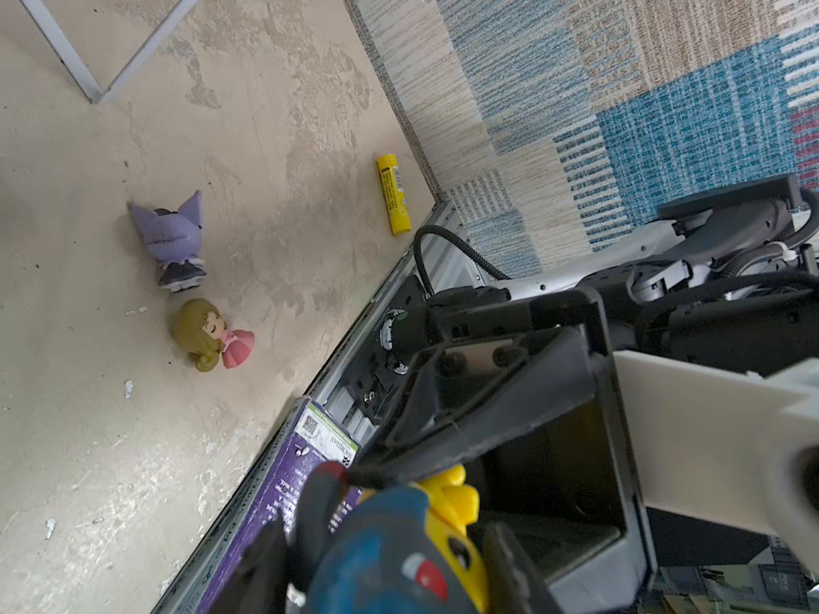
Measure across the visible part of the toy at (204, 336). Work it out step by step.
True span ≈ 5.6 cm
Edges: (175, 315), (241, 362)
Apparent span = √((241 - 175)² + (362 - 315)²) = 81 px
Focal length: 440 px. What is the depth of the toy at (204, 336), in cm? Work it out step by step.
Distance from the camera = focal length · true span / apparent span = 440 · 5.6 / 81 = 30.4 cm
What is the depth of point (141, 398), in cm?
29.5
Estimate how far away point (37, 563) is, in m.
0.237
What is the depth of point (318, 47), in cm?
53.1
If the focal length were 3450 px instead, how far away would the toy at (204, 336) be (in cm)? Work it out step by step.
Distance from the camera = focal length · true span / apparent span = 3450 · 5.6 / 81 = 238.5 cm
